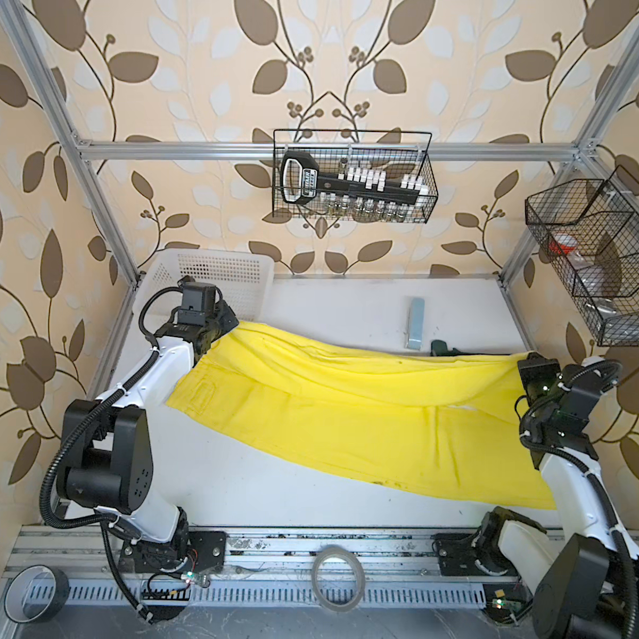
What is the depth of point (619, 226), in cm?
79.0
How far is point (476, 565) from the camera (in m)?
0.737
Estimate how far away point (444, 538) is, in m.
0.768
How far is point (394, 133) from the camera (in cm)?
92.0
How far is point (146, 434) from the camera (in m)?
0.488
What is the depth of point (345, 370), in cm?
92.1
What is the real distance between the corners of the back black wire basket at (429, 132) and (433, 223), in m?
0.209
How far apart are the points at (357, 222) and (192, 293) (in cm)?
61.0
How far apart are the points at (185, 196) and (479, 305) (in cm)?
90.0
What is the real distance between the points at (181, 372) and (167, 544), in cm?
28.2
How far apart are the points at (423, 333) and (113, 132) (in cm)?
92.3
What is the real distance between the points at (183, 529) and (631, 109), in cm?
120.0
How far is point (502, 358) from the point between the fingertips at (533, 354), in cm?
5.9
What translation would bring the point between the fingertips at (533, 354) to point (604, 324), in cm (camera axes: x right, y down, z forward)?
1.2, -6.6, -17.3
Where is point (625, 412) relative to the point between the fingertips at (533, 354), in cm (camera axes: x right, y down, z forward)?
19.7, 12.3, 0.5
